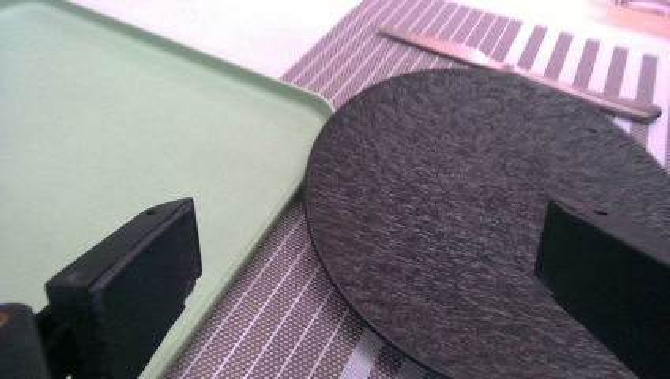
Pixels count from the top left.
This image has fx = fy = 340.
What is the distance between the camera and the plate at (474, 182)? I need it in mm.
Answer: 212
For this image, determine the depth of the tray at (119, 125). I need it in mm.
Answer: 250
How far off is point (304, 234) from whoever took this picture? I need it in mm.
Answer: 202
